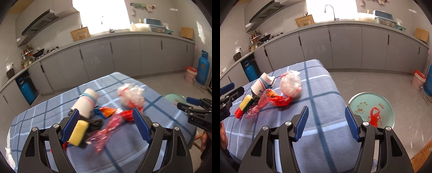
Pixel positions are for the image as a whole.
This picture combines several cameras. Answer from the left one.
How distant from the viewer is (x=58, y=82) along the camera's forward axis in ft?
4.311

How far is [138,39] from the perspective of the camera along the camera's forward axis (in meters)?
0.939

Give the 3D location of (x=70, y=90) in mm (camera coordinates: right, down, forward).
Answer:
(-195, 17, 433)

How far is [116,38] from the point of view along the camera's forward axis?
3.117ft

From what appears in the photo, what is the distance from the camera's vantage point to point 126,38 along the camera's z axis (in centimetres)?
94.7

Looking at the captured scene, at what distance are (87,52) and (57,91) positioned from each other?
3.177 ft

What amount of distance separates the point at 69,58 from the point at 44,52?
106.4 cm

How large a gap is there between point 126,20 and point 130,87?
165.5 cm

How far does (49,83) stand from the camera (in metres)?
1.321

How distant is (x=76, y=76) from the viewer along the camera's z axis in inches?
49.51

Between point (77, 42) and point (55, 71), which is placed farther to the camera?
point (55, 71)

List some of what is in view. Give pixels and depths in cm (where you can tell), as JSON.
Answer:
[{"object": "crumpled clear plastic ball", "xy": [130, 96]}, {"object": "white paper cup", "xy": [87, 103], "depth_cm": 24.2}, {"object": "blue gas cylinder", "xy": [202, 66]}, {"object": "pink bucket", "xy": [191, 74]}, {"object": "blue checked tablecloth", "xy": [119, 152], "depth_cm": 15.3}, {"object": "yellow sponge", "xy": [78, 132], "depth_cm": 17.1}]

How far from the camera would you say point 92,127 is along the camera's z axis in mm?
208

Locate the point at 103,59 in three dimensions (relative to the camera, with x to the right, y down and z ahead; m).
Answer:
(-0.016, -0.400, 1.116)

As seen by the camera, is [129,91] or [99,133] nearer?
[99,133]

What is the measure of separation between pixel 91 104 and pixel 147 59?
3.964 ft

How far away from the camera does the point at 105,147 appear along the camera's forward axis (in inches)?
6.83

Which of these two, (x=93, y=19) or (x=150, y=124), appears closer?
(x=150, y=124)
